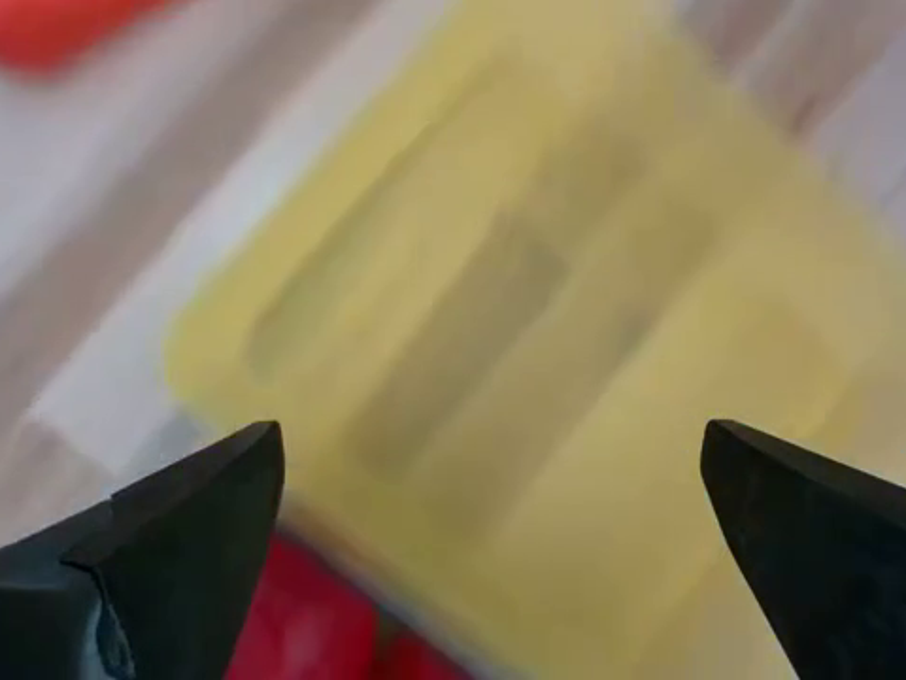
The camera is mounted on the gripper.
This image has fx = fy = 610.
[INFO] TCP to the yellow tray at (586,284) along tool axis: 15.4 centimetres
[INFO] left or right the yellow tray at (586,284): Right
